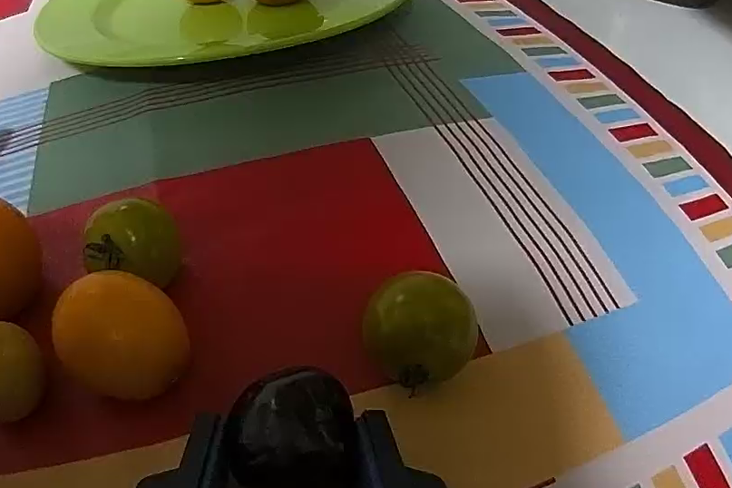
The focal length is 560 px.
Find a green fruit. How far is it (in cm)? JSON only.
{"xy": [419, 323], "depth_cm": 12.5}
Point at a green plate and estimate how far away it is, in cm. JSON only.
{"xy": [122, 15], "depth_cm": 29.8}
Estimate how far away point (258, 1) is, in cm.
28.6
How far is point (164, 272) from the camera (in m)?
0.153
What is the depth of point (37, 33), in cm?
26.3
